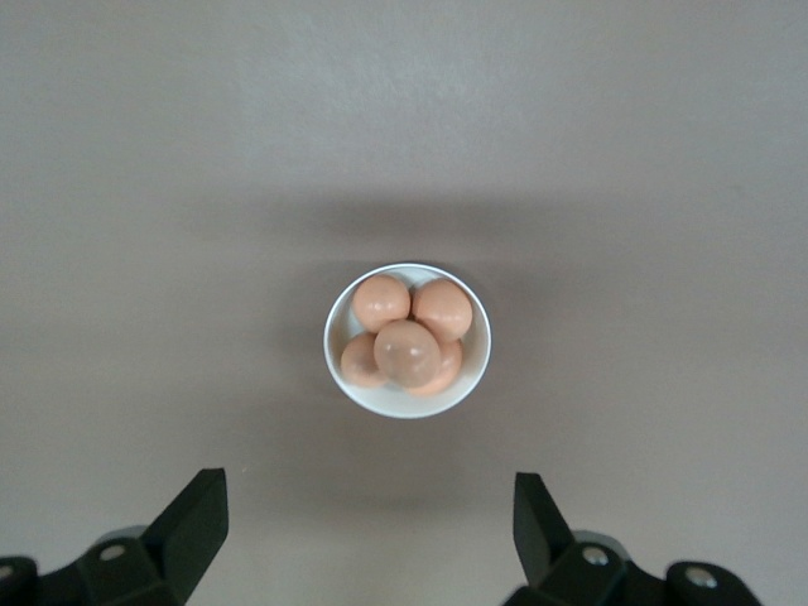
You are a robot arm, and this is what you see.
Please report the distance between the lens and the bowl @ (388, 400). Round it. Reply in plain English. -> About 38 centimeters from the camera.
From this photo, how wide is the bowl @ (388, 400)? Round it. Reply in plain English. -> Just about 12 centimeters.
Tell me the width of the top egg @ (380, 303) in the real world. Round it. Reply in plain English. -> 4 centimeters wide.
